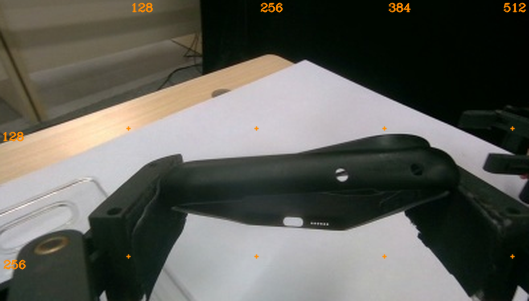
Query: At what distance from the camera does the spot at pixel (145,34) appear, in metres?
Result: 1.561
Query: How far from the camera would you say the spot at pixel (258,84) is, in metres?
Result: 0.565
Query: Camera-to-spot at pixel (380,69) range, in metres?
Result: 1.100
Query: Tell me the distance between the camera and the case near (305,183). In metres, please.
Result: 0.076
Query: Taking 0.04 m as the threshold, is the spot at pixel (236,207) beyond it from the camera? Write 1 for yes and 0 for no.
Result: 1
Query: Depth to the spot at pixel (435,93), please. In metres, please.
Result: 0.994
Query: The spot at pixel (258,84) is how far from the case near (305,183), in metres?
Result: 0.509
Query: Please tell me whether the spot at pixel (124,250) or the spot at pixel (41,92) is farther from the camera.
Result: spot at pixel (41,92)
